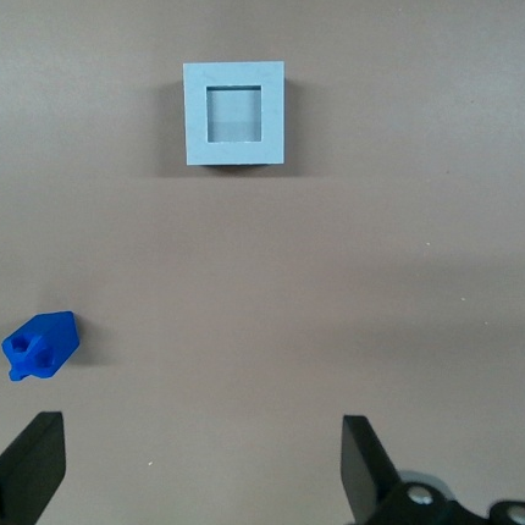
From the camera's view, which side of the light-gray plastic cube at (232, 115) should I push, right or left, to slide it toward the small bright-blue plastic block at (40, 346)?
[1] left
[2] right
2
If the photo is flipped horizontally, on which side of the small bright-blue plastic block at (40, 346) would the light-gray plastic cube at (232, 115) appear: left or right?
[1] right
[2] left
2
